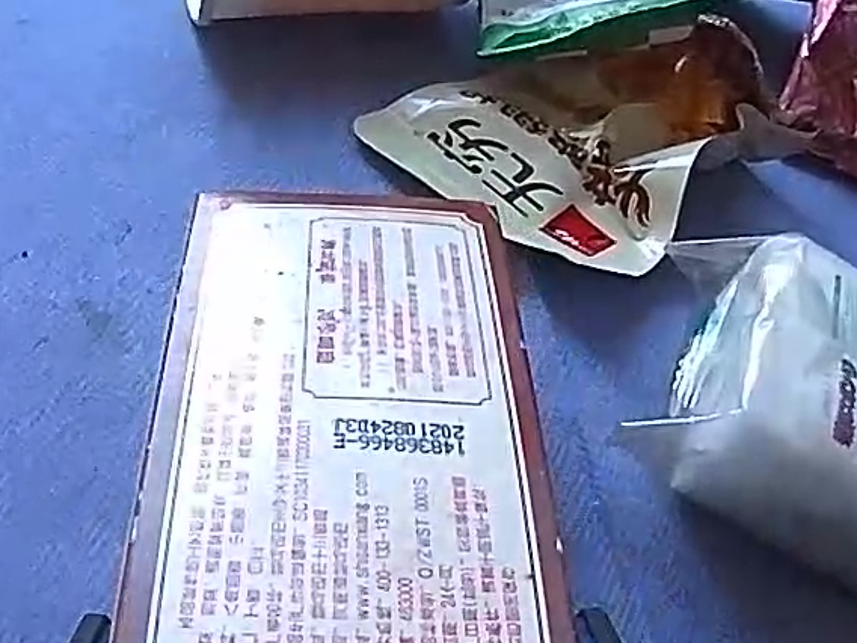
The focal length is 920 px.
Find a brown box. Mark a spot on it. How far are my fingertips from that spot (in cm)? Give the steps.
Where the fingertips would meet: pixel (335, 631), depth ≈ 13.1 cm
Brown box: pixel (353, 504), depth ≈ 12.4 cm
Forward = object depth − fingertip depth = 12.4 − 13.1 = -0.7 cm
Right of the fingertips ≈ 0.3 cm
Down from the fingertips ≈ -1.9 cm
Total distance = √(forward² + right² + down²) = √((-0.7)² + 0.3² + (-1.9)²) = 2.0 cm
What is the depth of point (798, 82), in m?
0.261
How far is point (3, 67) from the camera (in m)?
0.225
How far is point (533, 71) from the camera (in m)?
0.246
